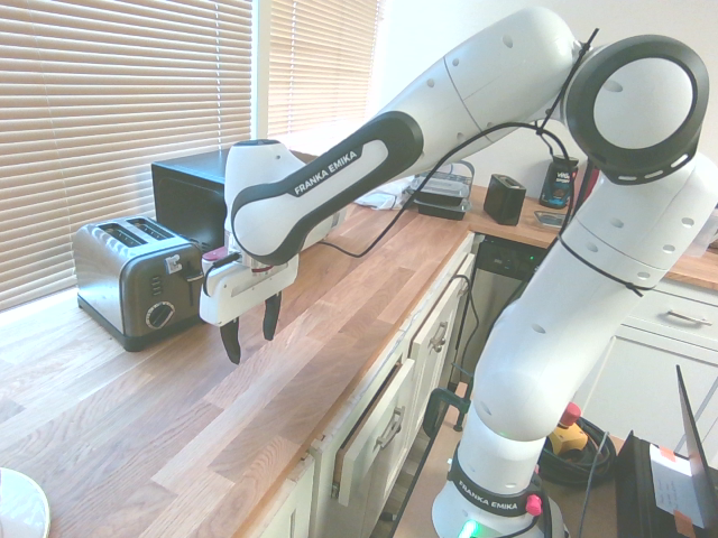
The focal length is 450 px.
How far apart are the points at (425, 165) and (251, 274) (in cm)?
32.4
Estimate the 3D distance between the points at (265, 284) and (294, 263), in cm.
7.6
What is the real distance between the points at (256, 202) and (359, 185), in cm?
12.4
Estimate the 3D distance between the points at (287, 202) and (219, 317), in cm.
23.1
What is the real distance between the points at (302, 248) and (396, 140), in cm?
17.8
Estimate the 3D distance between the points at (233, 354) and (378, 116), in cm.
44.5
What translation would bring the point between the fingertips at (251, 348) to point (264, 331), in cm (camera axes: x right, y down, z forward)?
1.5, -2.5, 3.0
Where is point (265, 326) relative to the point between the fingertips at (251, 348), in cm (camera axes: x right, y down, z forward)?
1.8, -3.3, 2.5
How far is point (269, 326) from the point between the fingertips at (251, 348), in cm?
4.8
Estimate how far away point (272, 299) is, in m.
0.76
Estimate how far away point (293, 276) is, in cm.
78.2
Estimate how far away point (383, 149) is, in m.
0.46
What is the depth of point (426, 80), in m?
0.47
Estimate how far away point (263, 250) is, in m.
0.52
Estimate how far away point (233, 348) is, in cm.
70.5
